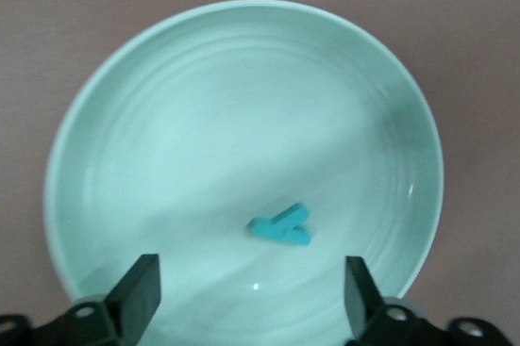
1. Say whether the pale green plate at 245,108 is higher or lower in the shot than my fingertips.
higher
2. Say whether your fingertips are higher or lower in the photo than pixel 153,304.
higher
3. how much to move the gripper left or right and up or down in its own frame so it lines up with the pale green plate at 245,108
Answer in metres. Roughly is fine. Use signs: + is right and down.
(-0.01, -0.07)
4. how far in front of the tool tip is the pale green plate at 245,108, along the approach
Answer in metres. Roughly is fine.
0.04
